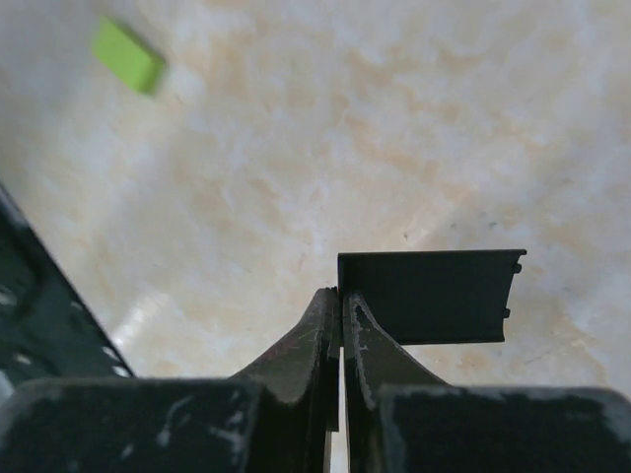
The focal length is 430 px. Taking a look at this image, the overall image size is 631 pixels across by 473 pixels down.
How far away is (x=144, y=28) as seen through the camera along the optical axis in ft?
0.95

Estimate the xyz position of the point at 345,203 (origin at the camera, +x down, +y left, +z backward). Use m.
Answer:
(-0.019, -0.017, -0.241)

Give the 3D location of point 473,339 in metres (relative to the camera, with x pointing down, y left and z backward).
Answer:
(0.040, -0.061, -0.160)

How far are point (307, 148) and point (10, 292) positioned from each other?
0.947 feet

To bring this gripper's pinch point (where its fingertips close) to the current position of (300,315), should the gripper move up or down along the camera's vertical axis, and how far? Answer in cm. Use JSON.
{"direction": "down", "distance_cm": 2.7}

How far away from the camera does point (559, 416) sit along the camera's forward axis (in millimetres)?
31

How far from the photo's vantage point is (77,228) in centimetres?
33.6

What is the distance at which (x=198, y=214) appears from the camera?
28.6 centimetres

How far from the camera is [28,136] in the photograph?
0.35 m

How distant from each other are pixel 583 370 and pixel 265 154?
20.7 cm

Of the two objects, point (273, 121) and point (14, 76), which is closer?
point (273, 121)

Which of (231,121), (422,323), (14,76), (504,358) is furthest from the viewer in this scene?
(14,76)

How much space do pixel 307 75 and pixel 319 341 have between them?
18.6 cm

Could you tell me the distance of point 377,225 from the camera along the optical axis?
0.23 meters

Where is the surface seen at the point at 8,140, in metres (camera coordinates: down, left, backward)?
(-0.077, 0.244, -0.359)

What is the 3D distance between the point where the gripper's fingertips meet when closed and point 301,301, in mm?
114

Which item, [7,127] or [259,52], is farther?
[7,127]

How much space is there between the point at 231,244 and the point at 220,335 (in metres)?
0.06

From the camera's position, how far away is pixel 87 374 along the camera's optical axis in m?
0.34

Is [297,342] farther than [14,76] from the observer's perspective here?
No

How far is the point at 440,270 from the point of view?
0.15 meters

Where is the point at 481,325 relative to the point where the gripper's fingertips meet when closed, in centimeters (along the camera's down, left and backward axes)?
(1.3, -5.4, -0.8)

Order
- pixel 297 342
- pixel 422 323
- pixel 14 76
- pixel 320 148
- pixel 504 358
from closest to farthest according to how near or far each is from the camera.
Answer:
pixel 297 342 → pixel 422 323 → pixel 504 358 → pixel 320 148 → pixel 14 76

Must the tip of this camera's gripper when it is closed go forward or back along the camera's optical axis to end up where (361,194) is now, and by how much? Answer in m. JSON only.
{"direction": "forward", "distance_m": 0.088}

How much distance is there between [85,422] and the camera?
0.03 m

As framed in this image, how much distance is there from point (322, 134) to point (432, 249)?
8.9cm
